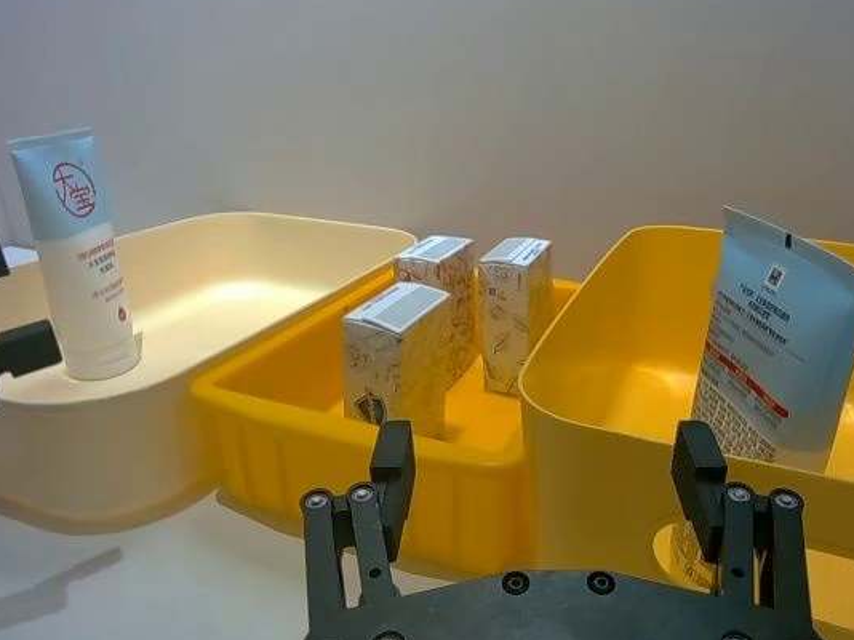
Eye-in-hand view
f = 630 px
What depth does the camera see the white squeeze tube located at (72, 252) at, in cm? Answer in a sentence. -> The camera is separated from the white squeeze tube located at (72, 252) by 42.3 cm.
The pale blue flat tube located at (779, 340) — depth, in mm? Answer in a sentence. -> The pale blue flat tube located at (779, 340) sits 206 mm from the camera.
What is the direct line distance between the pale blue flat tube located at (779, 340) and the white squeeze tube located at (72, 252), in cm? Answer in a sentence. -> The pale blue flat tube located at (779, 340) and the white squeeze tube located at (72, 252) sit about 44.4 cm from each other.
